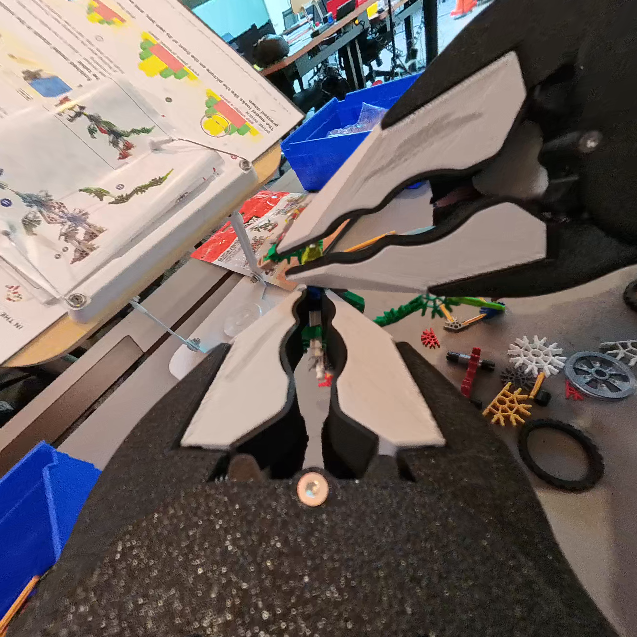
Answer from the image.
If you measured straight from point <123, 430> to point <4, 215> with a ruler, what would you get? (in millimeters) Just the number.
269
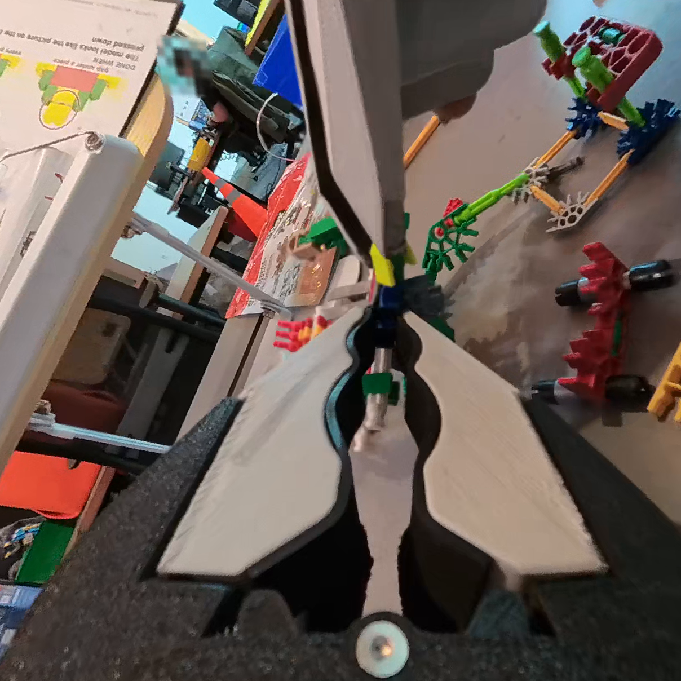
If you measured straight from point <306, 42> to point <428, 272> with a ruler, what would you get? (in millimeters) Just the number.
108
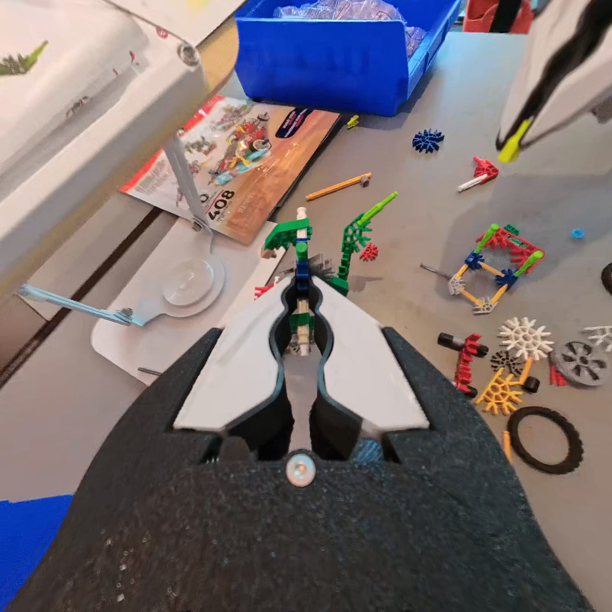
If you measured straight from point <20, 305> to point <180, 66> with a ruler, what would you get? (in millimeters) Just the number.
389
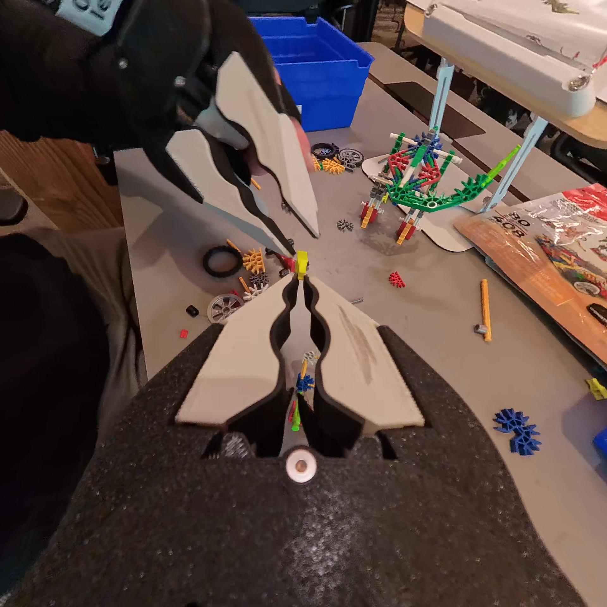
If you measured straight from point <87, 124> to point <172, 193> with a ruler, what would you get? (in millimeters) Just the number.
110
